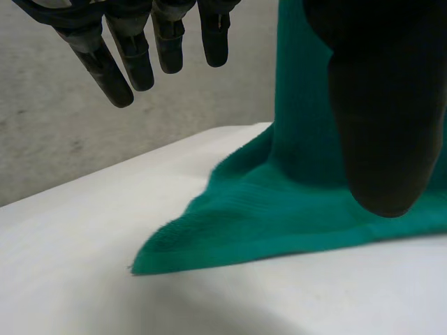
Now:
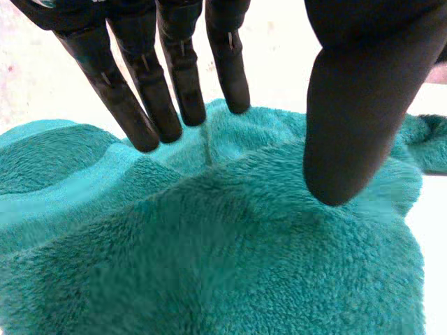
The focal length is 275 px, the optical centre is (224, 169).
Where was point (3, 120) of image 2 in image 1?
out of view
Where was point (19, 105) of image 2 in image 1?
out of view
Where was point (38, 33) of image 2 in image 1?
out of view
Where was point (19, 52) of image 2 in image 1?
out of view
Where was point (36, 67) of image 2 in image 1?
out of view
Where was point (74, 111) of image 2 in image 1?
out of view
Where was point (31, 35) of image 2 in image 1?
out of view
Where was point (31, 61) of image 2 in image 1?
out of view
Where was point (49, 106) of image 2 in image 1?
out of view
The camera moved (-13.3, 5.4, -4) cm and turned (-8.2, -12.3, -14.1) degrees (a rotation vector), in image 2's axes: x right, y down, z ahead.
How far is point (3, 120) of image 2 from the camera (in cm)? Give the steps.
Match in image 1: out of view, so can't triangulate
Depth by eye ≈ 52.7 cm
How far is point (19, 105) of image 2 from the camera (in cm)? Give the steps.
Match in image 1: out of view, so can't triangulate
Depth by eye ≈ 53.0 cm
